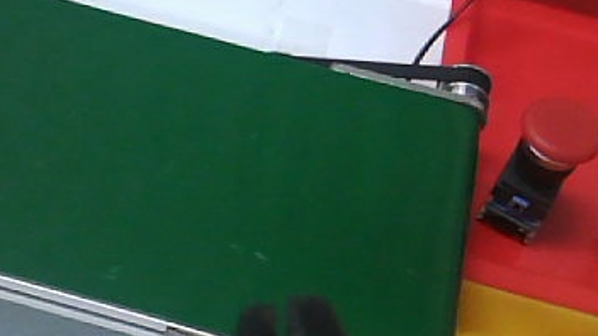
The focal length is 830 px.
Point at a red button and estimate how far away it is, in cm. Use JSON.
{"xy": [559, 126], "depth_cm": 38.9}
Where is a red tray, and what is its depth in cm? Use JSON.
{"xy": [559, 24], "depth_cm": 54.0}
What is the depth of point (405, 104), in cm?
39.7
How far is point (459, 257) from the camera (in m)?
0.355
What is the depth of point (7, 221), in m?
0.339
